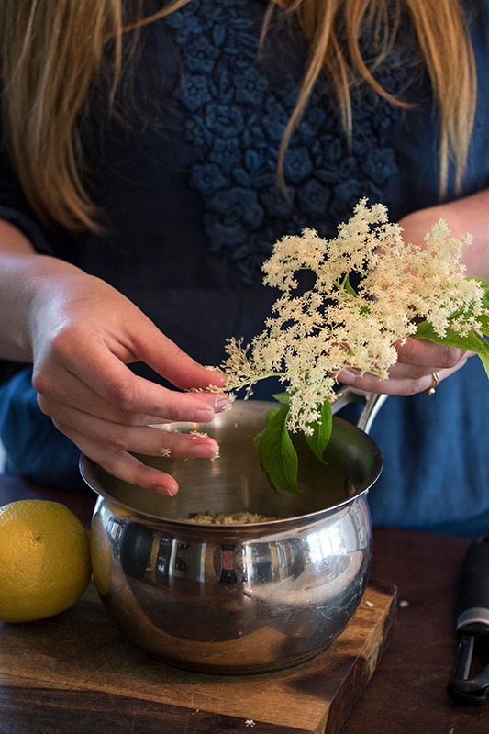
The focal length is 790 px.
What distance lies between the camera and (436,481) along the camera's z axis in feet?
3.05

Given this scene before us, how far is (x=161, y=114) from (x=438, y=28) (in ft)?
1.02

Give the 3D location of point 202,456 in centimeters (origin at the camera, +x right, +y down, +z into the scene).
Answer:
(-3, 6, 56)

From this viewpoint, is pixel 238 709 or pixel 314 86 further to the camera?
pixel 314 86

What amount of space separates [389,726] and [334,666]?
58 millimetres

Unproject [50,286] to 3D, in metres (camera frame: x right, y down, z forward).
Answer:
(-0.17, -0.07, 0.68)

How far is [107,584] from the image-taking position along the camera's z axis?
61cm

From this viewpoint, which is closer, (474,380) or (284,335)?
(284,335)

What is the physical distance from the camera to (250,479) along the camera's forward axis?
2.39 ft

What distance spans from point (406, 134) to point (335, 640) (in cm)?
54

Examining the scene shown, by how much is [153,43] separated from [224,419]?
45 cm

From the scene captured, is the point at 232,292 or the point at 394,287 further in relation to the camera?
the point at 232,292

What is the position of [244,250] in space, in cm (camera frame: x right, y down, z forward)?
(0, -14, 91)

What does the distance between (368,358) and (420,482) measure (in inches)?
16.6

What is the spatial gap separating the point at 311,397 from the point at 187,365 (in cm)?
10

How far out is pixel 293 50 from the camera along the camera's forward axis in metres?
0.87

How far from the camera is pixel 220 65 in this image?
0.87 meters

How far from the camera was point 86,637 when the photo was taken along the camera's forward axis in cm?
65

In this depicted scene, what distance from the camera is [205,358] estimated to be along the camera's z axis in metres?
0.91

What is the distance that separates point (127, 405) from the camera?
54 centimetres

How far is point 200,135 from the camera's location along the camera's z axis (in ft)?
2.89
